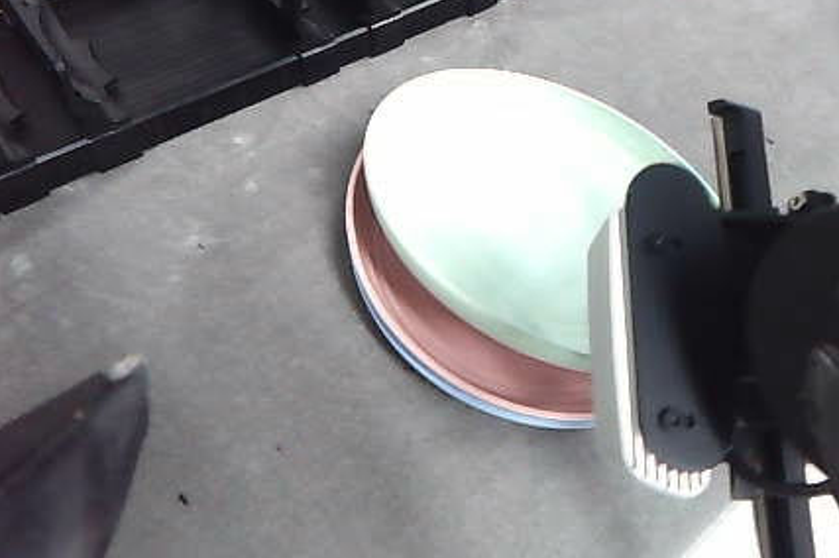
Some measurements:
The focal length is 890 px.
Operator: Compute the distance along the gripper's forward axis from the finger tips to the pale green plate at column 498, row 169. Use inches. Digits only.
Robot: 13.1
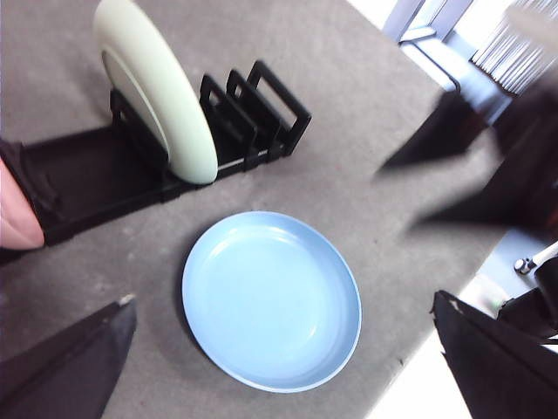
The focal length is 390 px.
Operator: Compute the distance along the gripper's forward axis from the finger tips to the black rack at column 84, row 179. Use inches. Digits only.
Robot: 12.3
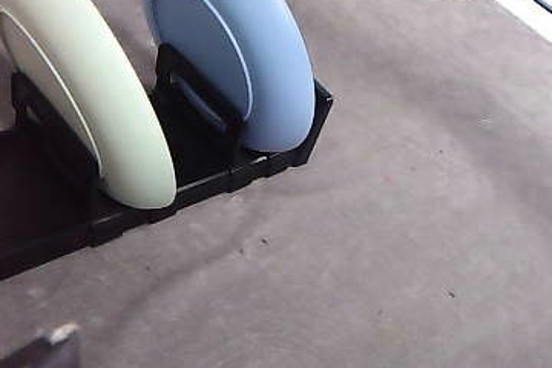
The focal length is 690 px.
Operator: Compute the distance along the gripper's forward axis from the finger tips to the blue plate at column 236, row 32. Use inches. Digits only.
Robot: 14.6
